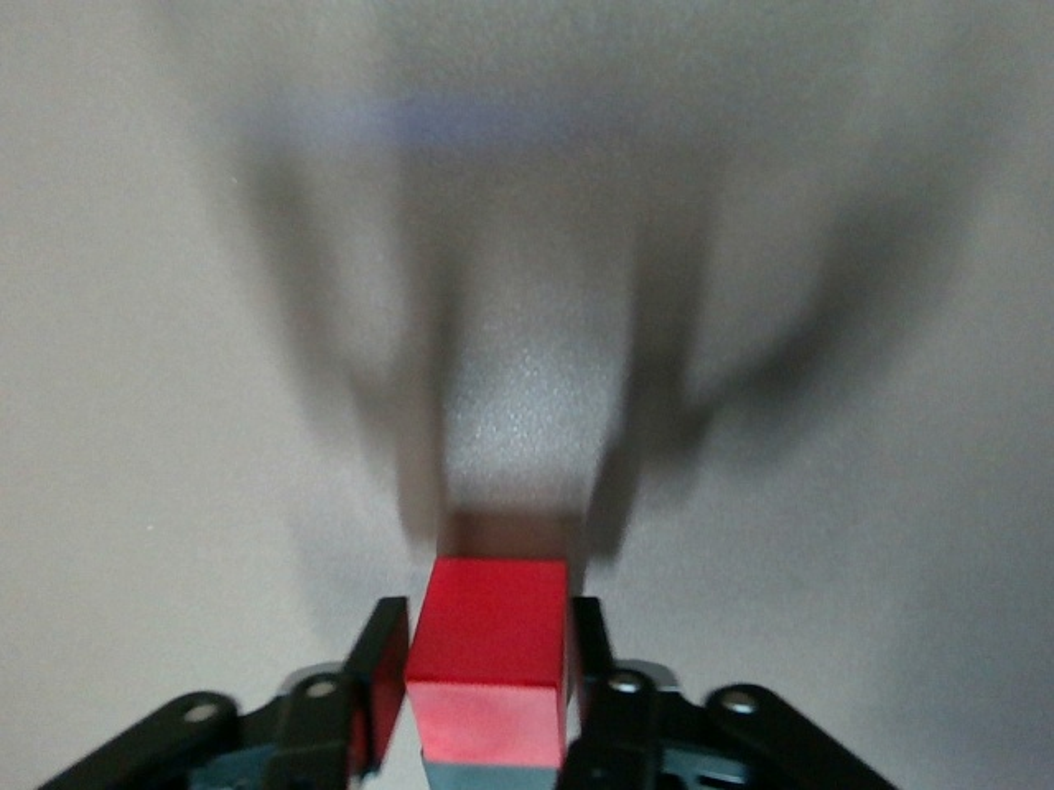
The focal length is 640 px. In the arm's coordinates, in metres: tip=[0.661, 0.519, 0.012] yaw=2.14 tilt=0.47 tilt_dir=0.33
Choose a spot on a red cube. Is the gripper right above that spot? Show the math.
Red cube: at (491, 644)
Spot straight below the gripper: (489, 629)
Error right in the image ≈ 0.004 m
Error up in the image ≈ 0.017 m (measured parallel to the ground, though from here the point appears below the landing spot)
Image right, in the arm's axes = (cos(yaw), sin(yaw)) = (cos(2.14), sin(2.14)) = (-0.539, 0.842)
Image up, in the arm's axes = (-sin(yaw), cos(yaw)) = (-0.842, -0.539)
Move = error right · image right + error up · image up = 0.004 · (-0.539, 0.842) + 0.017 · (-0.842, -0.539) = (-0.016, -0.006) m
Target = tip + move = (0.661, 0.519) + (-0.016, -0.006) = (0.645, 0.513) m
Length of the move = √((-0.016)² + (-0.006)²) = 0.017 m
Lined up (within 0.02 m)? 0.017 < 0.02, so yes
